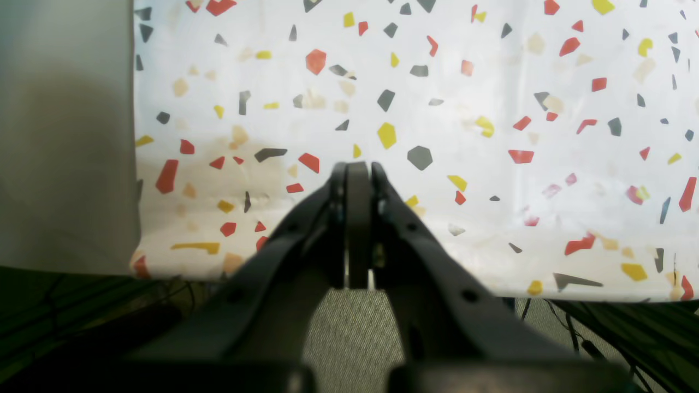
Taking depth into account, the point at (633, 76) and the point at (55, 101) are 345 mm apart.
Looking through the camera, the point at (80, 42) is about 178 mm away.
For the point at (260, 339) versus the point at (55, 101), the deeper object is the point at (55, 101).
Taking depth into account, the point at (596, 188) and the point at (260, 339) are 195 mm apart.
The depth of the point at (596, 188) is 170 mm.
A straight line from the point at (501, 183) to the point at (80, 42) would be 268 mm long.
